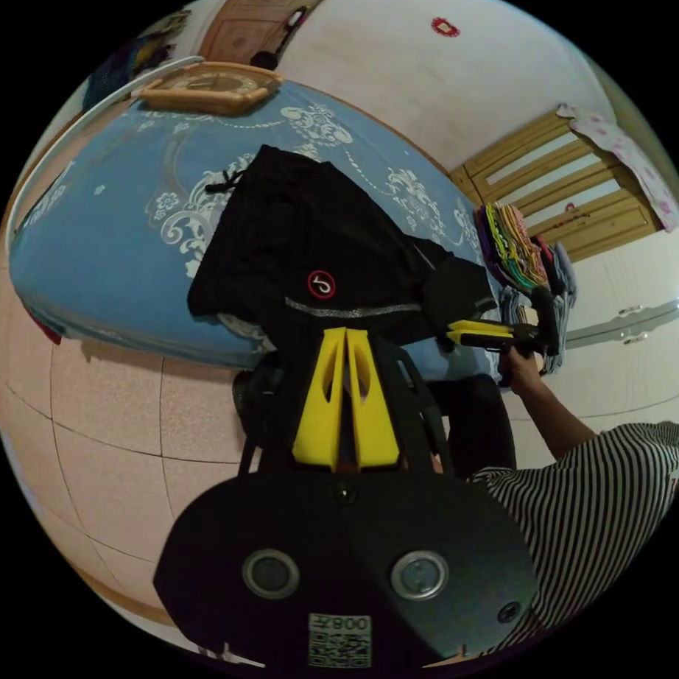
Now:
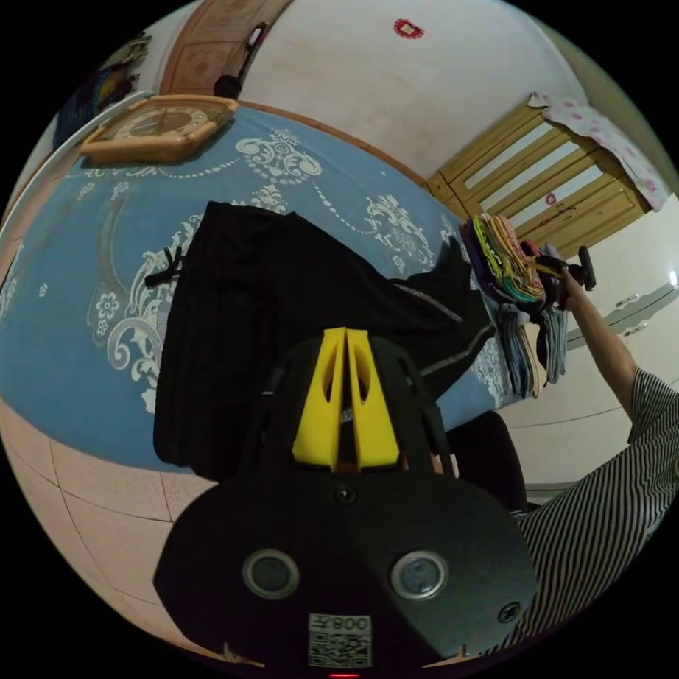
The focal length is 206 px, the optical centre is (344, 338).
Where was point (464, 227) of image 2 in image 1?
[477, 213]
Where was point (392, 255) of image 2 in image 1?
[406, 215]
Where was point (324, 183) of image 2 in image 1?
[353, 150]
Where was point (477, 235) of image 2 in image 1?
[488, 220]
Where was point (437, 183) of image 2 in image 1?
[459, 176]
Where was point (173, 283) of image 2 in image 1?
[228, 193]
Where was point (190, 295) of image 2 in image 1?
[244, 199]
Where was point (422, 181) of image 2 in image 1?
[445, 172]
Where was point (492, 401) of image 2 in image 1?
[487, 365]
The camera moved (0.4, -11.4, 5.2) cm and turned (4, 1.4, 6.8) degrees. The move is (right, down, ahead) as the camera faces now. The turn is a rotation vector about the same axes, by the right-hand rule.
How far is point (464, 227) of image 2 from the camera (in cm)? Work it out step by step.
Match in image 1: (477, 213)
Lens distortion: too large to triangulate
Depth: about 76.7 cm
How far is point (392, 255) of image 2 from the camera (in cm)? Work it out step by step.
Match in image 1: (406, 215)
Lens distortion: too large to triangulate
Depth: about 44.0 cm
